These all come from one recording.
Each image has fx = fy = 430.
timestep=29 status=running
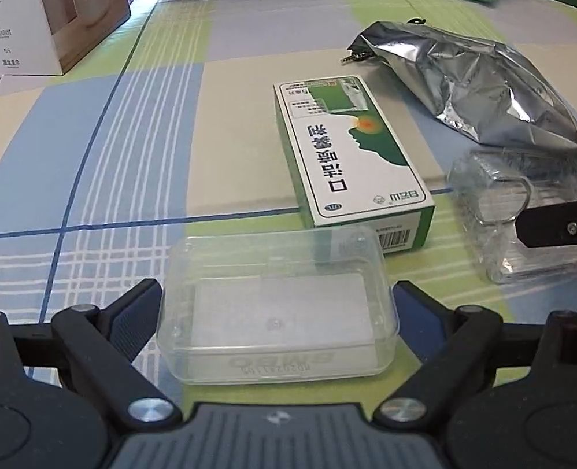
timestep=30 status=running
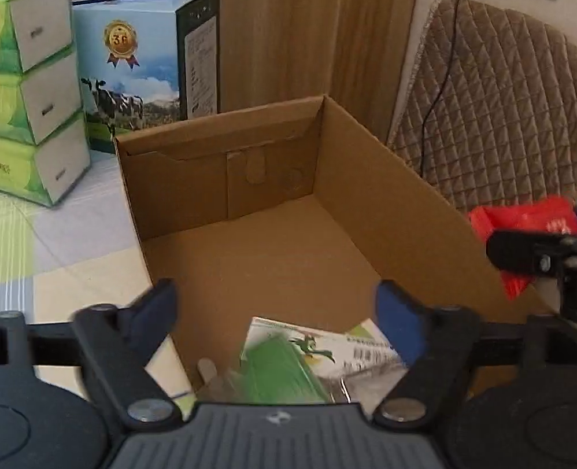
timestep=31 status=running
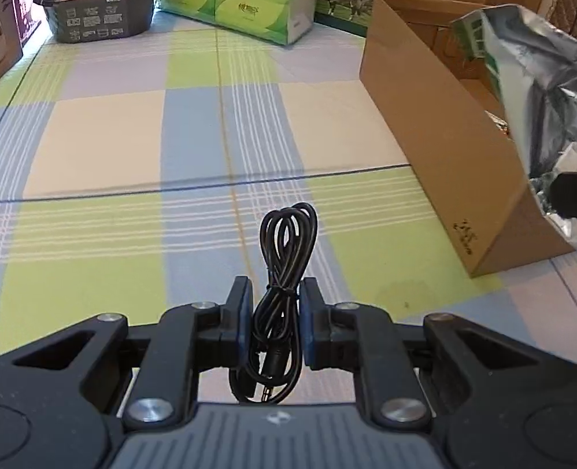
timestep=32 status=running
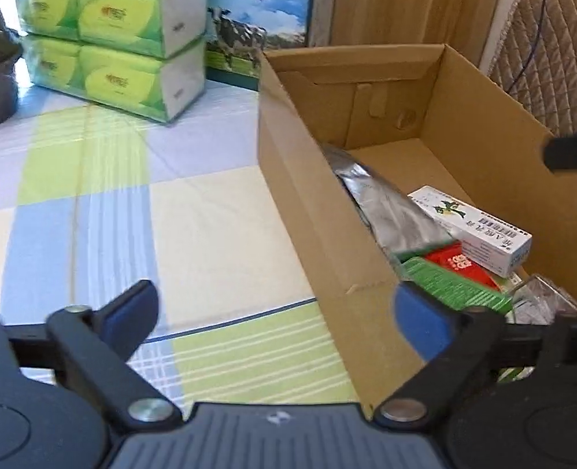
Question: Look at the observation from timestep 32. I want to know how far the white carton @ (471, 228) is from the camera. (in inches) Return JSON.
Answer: {"answer_in": 13.6}

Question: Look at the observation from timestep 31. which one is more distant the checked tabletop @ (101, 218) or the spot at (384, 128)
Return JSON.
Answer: {"answer": "spot at (384, 128)"}

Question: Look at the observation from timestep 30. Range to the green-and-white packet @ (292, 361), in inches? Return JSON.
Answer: {"answer_in": 11.0}

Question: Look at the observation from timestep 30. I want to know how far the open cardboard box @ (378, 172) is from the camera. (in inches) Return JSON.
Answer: {"answer_in": 14.8}

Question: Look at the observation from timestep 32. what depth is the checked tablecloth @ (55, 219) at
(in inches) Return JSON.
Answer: {"answer_in": 14.9}

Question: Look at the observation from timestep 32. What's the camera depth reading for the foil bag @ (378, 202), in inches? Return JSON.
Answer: {"answer_in": 13.5}

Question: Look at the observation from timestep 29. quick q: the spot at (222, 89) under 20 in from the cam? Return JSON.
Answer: {"answer": true}

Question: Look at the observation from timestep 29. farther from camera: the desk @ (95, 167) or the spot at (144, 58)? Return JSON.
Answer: {"answer": "spot at (144, 58)"}

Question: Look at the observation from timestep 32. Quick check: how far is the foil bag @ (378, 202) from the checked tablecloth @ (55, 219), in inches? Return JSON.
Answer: {"answer_in": 11.9}

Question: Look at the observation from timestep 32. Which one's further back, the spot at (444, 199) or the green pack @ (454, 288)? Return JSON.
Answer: {"answer": "spot at (444, 199)"}

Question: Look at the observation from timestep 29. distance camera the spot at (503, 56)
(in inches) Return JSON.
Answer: {"answer_in": 8.3}

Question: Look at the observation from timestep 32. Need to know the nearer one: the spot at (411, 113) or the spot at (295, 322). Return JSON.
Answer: {"answer": "spot at (295, 322)"}

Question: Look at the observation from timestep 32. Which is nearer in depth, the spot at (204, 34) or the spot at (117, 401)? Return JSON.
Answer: {"answer": "spot at (117, 401)"}

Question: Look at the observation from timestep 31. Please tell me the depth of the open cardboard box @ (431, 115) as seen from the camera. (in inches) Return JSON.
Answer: {"answer_in": 15.7}

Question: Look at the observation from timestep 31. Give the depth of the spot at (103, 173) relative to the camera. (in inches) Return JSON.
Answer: {"answer_in": 16.2}

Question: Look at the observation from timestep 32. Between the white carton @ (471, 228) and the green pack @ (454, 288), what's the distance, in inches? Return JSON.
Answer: {"answer_in": 4.1}

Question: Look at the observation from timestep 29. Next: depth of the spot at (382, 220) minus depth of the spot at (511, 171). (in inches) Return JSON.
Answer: {"answer_in": -1.2}

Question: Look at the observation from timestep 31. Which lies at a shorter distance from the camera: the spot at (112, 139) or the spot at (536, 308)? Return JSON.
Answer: {"answer": "spot at (536, 308)"}

